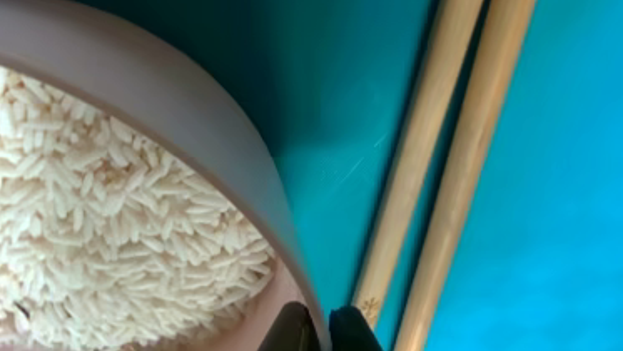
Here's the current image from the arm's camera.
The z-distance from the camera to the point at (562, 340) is 15 centimetres.
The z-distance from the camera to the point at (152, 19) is 10 centimetres.
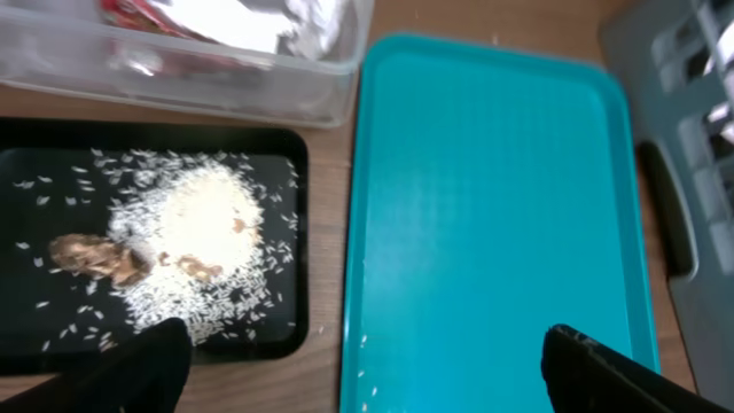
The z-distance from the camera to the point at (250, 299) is 31 centimetres.
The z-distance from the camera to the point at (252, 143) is 33 centimetres.
